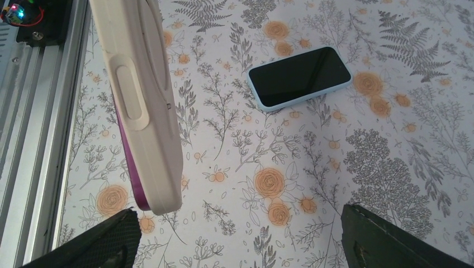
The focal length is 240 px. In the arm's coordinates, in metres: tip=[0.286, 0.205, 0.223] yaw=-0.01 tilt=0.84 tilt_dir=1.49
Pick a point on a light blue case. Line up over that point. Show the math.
Light blue case: at (299, 75)
Where the gripper would land: (232, 231)
Gap right in the image ≈ 0.097 m
Gap up in the image ≈ 0.218 m
Image right, in the arm's axes = (cos(yaw), sin(yaw)) = (cos(-0.01), sin(-0.01)) = (1.000, -0.010)
Image up, in the arm's axes = (-sin(yaw), cos(yaw)) = (0.010, 1.000)
Move = gap right × image right + gap up × image up = 0.097 × (1.000, -0.010) + 0.218 × (0.010, 1.000) = (0.099, 0.217) m
New position = tip + move = (0.286, 0.205) + (0.099, 0.217) = (0.385, 0.422) m
Length of the move = √(0.099² + 0.217²) = 0.239 m
Already lined up (within 0.02 m)? 0.239 ≥ 0.02, so no
